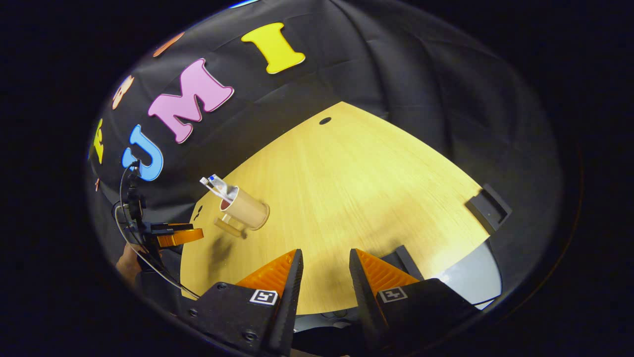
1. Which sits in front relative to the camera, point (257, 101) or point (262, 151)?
point (257, 101)
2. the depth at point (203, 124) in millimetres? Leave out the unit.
535
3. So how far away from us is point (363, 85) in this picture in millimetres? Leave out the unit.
603
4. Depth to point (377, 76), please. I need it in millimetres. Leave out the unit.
545
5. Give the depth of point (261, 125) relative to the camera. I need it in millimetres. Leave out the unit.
670
